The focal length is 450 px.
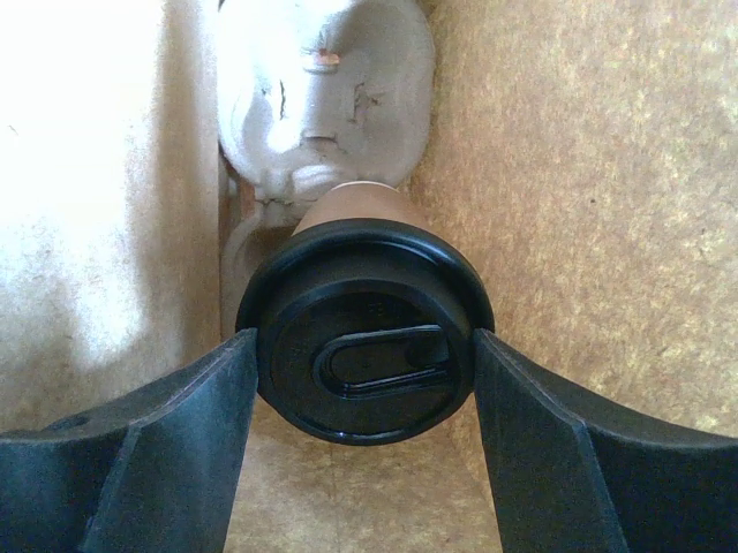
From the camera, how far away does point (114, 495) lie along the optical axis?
3.1cm

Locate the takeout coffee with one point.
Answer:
[367, 302]
